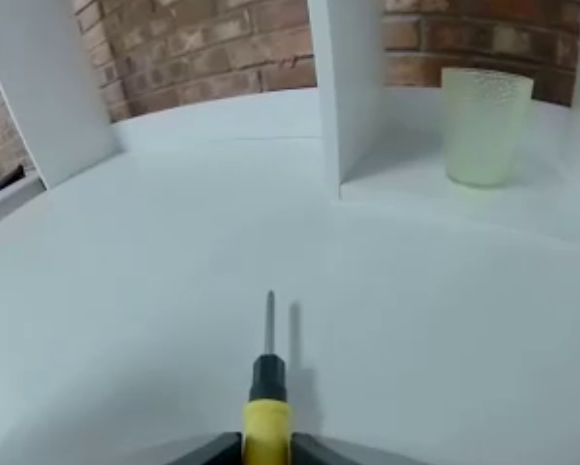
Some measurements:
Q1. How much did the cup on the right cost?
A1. The photo can't show what the cup cost, so I can't tell.

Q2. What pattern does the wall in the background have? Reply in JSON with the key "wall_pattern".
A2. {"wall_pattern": "brick"}

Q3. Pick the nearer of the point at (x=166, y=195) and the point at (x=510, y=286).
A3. Comparing the point at (x=166, y=195) with the point at (x=510, y=286), the nearer to the camera is the point at (x=510, y=286).

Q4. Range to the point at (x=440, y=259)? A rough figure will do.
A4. From the lens, the point at (x=440, y=259) is about 8 in away.

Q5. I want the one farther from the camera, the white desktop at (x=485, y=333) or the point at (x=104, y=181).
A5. Comparing the white desktop at (x=485, y=333) with the point at (x=104, y=181), the object at greater depth is the point at (x=104, y=181).

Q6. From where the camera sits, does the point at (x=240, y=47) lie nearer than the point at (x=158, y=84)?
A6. Yes.

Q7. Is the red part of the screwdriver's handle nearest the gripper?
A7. The handle has no red part; it is yellow and black.

